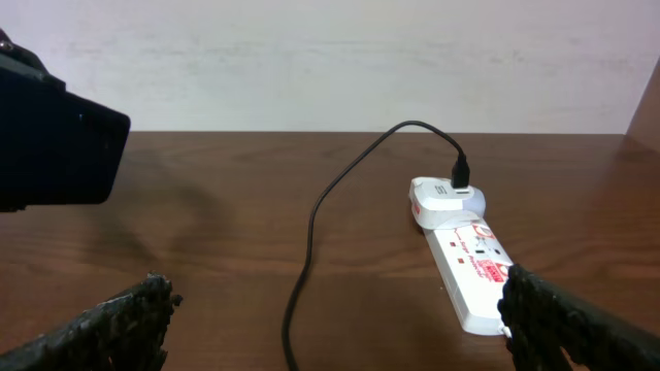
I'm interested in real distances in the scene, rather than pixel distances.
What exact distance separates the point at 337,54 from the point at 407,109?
0.508 feet

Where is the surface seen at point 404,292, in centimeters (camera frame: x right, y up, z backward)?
(7.1, -9.8, -30.2)

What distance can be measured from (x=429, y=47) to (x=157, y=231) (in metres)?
0.475

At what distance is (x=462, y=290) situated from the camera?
0.906 feet

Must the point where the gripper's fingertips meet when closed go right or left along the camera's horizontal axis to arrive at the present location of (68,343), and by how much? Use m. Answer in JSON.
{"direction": "left", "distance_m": 0.050}

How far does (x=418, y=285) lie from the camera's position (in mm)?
308

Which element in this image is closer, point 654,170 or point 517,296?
point 517,296

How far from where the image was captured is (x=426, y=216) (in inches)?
13.13

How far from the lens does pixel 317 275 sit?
12.57 inches

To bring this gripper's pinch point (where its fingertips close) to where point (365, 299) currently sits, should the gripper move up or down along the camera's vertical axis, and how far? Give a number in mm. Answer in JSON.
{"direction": "down", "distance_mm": 67}

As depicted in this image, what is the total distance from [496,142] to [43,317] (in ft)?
2.085

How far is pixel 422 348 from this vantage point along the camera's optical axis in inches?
10.07

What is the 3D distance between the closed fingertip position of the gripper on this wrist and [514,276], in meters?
0.052

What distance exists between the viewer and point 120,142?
25.3 cm

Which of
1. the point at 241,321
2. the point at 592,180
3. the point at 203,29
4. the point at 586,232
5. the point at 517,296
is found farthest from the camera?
the point at 203,29

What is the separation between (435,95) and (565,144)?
0.789 feet

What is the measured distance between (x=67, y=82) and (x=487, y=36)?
0.703m

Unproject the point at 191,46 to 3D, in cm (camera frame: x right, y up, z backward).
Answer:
(-21.9, 22.2, -53.8)

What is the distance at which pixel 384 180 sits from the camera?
467 millimetres

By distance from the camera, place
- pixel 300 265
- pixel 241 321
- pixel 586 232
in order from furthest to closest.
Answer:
pixel 586 232 > pixel 300 265 > pixel 241 321

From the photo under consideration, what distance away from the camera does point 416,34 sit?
524 millimetres

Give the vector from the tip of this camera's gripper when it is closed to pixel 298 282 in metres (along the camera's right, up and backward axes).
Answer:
(-0.026, -0.056, -0.213)

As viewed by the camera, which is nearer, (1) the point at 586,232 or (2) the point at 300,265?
(2) the point at 300,265

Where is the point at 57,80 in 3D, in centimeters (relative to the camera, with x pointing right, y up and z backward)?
(-16.3, 6.2, -20.0)

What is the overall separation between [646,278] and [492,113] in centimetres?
34.7

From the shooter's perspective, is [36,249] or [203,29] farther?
[203,29]

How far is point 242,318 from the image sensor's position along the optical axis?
278mm
